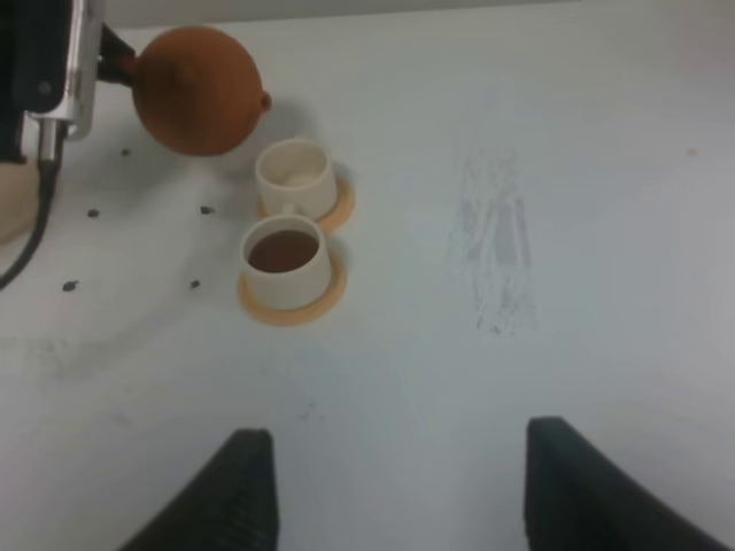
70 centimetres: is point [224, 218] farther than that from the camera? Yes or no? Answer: no
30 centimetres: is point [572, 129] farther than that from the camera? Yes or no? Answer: yes
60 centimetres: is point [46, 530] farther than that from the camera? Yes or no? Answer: no
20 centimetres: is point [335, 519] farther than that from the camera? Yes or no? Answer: yes
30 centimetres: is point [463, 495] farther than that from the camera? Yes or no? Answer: yes
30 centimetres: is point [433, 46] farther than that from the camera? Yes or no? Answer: yes
